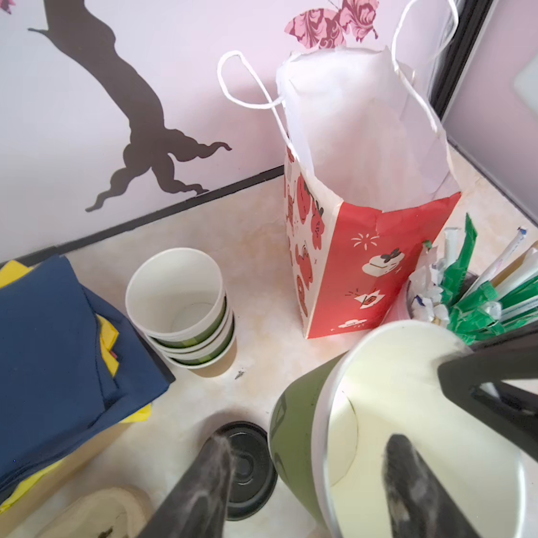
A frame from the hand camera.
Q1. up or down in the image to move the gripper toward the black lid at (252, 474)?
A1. down

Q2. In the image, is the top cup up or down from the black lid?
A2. up

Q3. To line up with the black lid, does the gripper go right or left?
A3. left

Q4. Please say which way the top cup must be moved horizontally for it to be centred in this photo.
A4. right

